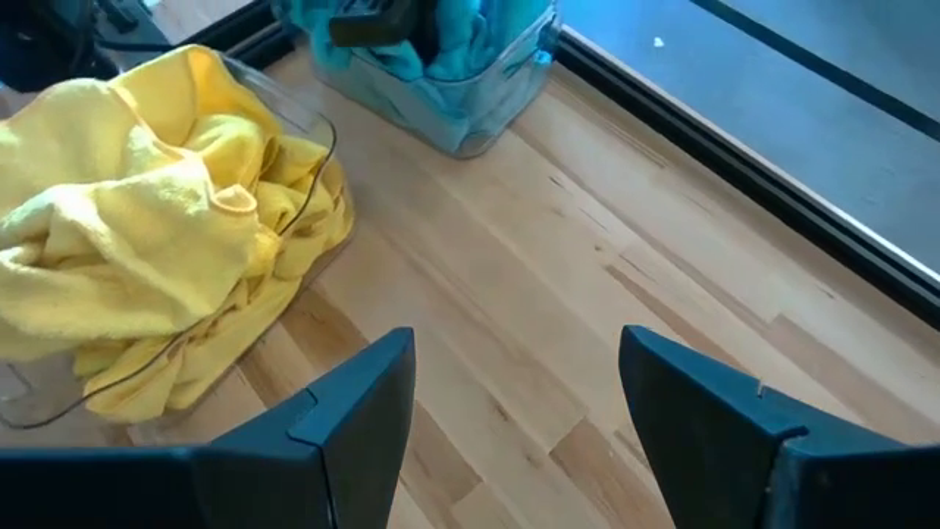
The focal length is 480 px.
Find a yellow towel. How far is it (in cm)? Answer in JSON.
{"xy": [168, 232], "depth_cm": 28.1}
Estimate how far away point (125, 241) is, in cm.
27.8
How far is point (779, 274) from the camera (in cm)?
37.8
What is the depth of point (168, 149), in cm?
31.2
